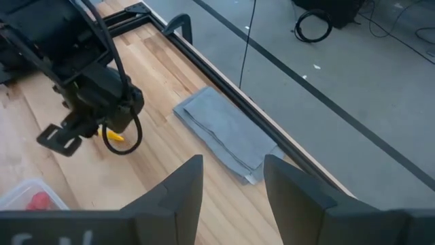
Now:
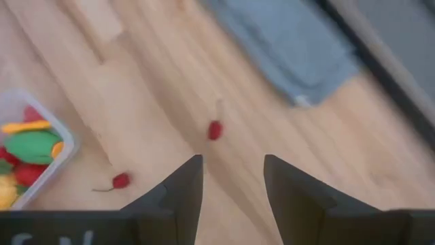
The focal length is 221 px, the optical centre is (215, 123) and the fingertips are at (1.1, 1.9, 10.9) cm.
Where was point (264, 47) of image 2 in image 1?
[222, 145]
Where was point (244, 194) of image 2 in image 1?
out of view
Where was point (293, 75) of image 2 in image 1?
[243, 162]
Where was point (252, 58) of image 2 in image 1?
[214, 152]
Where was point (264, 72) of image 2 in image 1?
[224, 163]
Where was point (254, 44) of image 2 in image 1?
[215, 143]
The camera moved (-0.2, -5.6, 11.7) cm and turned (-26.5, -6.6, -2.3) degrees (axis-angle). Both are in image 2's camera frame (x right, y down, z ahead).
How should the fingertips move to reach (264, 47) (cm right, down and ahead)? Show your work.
Match in image 1: (222, 145)
Lens distortion: small, but the parallax is too slight for a reliable depth
Depth ≈ 32.0 cm
Right of the camera = (x - centre x) · depth / focal length = (264 - 215) · 32.0 / 221 = 7.1 cm
Down from the camera = (y - centre y) · depth / focal length = (47 - 123) · 32.0 / 221 = -11.0 cm
Offset = (right, down, depth) - fingertips = (7.1, -11.0, 32.0) - (1.1, 1.9, 10.9) = (6.0, -12.9, 21.1) cm
Between the fingers? no
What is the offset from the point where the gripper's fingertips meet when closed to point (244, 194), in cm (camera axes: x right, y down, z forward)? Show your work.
Match in image 1: out of view, so can't triangulate
Depth ≈ 31.9 cm
Right of the camera = (x - centre x) · depth / focal length = (244 - 215) · 31.9 / 221 = 4.2 cm
Down from the camera = (y - centre y) · depth / focal length = (194 - 123) · 31.9 / 221 = 10.2 cm
Offset = (right, down, depth) - fingertips = (4.2, 10.2, 31.9) - (1.1, 1.9, 10.9) = (3.1, 8.3, 21.0) cm
Between the fingers? no
